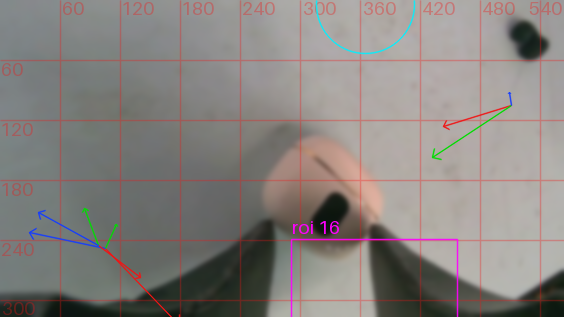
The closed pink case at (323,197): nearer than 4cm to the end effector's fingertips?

yes

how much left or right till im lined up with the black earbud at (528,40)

right: 13.9cm

